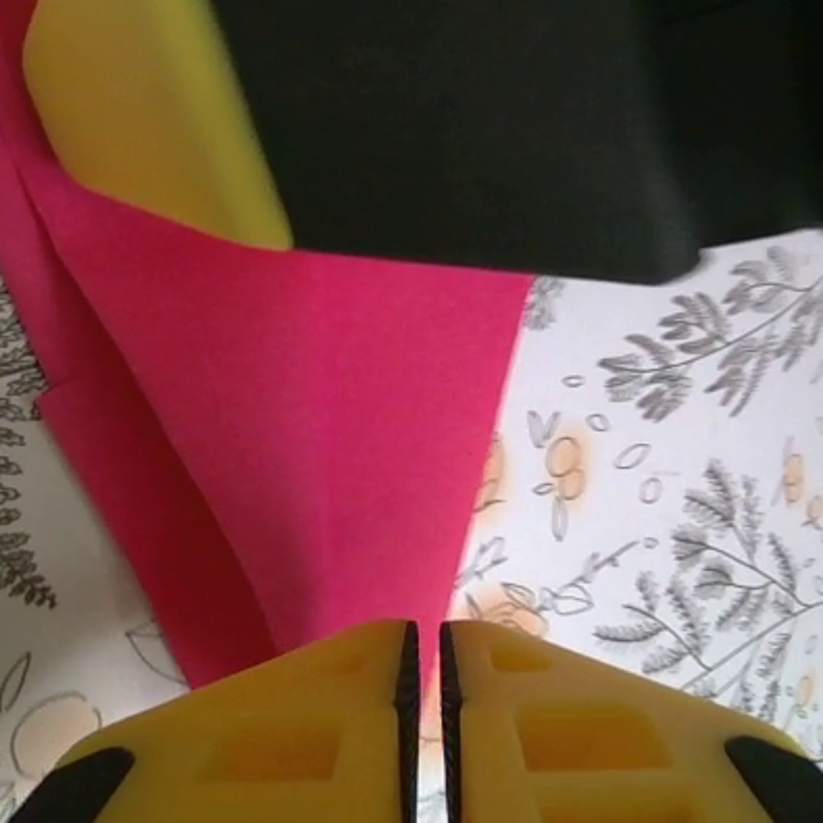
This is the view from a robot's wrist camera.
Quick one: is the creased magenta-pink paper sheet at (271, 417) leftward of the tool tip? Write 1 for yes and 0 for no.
1
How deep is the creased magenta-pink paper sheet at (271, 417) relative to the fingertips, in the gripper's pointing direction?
About 0.028 meters.
